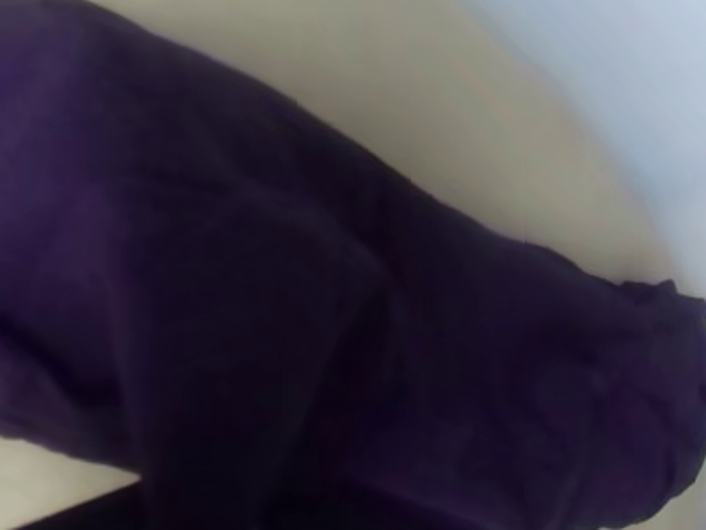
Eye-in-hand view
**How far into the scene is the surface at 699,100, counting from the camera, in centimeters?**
~53.7 cm

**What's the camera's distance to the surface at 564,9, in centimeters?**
~46.9 cm

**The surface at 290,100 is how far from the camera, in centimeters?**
~21.0 cm

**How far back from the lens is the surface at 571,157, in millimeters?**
~413 mm

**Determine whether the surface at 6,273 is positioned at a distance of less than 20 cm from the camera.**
yes

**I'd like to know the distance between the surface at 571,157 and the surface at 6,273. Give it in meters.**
~0.383 m

